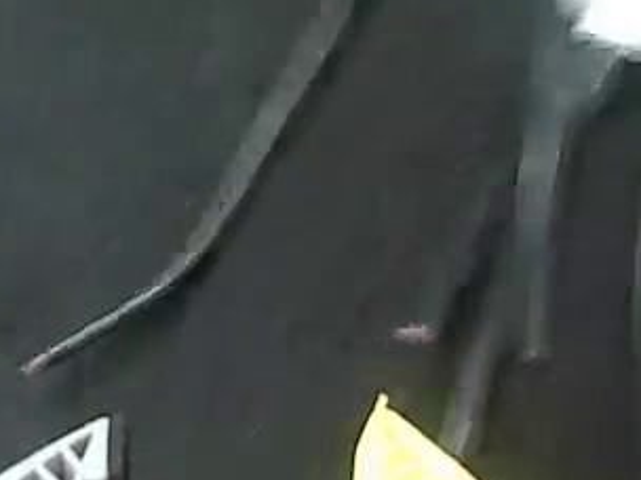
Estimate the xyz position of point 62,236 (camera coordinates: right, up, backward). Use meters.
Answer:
(-0.056, 0.001, -0.203)

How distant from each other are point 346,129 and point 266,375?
0.194 feet

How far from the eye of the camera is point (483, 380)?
200mm

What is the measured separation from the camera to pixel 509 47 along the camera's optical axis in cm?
22.9

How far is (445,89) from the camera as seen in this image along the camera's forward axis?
224 millimetres

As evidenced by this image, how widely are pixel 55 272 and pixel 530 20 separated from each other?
12.2 centimetres

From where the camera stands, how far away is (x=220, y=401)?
193 mm

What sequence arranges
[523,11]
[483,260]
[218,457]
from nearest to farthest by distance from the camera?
[218,457] < [483,260] < [523,11]

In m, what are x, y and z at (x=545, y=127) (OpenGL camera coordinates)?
(0.048, 0.024, -0.222)

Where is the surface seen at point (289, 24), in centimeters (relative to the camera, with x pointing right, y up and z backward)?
(-0.7, 5.0, -22.7)

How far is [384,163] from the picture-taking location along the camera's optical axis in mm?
216

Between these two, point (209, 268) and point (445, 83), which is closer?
point (209, 268)

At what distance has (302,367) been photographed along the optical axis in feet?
0.648

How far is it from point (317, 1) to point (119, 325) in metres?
0.090

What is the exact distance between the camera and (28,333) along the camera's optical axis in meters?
0.194

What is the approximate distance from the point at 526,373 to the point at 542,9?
86mm

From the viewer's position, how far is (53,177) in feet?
0.680

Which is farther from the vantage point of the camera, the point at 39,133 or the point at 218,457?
the point at 39,133

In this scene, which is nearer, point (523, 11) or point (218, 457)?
point (218, 457)

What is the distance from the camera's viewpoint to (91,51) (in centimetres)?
22.0

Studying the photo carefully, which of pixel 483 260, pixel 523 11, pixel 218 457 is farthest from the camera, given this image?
pixel 523 11

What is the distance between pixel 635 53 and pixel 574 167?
0.105ft

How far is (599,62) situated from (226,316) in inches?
3.99
